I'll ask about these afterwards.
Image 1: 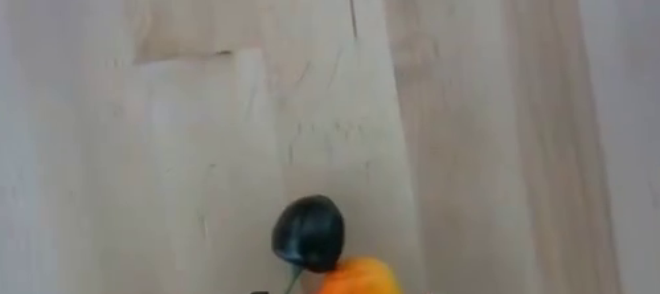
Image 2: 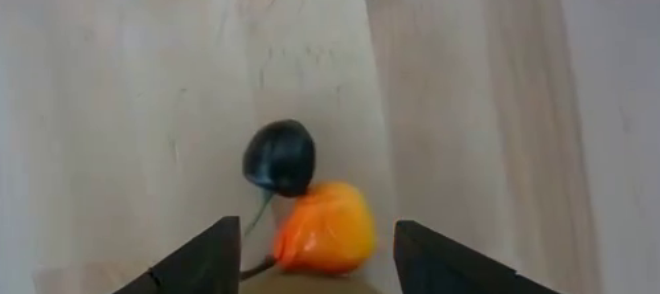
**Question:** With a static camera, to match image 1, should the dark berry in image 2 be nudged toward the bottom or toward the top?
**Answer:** Toward the bottom

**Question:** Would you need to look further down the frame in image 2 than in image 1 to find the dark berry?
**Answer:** No

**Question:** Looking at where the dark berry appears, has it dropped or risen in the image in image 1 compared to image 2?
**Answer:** Dropped

